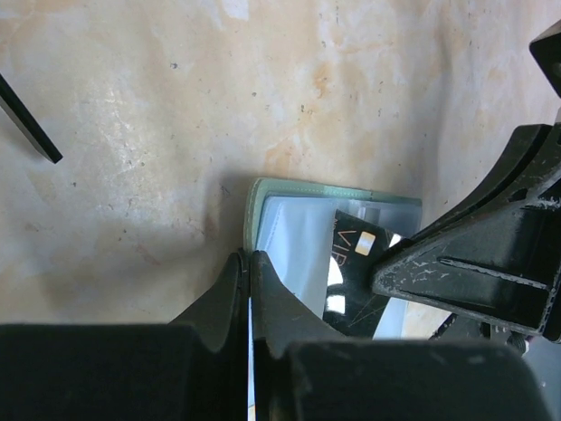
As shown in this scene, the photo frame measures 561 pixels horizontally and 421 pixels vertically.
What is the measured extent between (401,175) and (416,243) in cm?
5.7

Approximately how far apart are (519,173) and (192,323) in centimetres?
19.8

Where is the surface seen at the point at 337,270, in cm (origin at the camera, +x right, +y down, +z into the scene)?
(2.7, 2.9, 19.6)

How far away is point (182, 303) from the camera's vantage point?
0.147m

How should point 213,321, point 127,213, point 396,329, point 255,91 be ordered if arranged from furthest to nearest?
point 396,329
point 255,91
point 127,213
point 213,321

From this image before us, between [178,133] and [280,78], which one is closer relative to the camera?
[178,133]

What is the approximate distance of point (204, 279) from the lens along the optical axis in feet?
0.500

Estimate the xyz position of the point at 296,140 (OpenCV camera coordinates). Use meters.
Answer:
(0.007, -0.031, 0.175)

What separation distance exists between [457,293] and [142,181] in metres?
0.161

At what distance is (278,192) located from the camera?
0.162 metres

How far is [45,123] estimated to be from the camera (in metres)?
0.105

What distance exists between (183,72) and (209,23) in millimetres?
21

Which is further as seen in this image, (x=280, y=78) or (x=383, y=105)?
(x=383, y=105)

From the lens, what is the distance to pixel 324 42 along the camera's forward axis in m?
0.179

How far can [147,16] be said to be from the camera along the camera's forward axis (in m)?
0.121

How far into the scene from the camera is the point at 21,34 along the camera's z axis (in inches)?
3.85

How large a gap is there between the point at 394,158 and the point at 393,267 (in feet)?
0.229

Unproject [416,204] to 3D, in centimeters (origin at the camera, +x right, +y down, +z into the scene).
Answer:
(8.6, -0.4, 25.6)

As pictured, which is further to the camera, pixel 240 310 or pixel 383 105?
pixel 383 105

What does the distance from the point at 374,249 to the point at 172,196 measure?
0.111m

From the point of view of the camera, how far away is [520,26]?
338mm

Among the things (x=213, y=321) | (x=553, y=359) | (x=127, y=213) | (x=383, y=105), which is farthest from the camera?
(x=553, y=359)

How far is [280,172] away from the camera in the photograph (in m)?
0.172
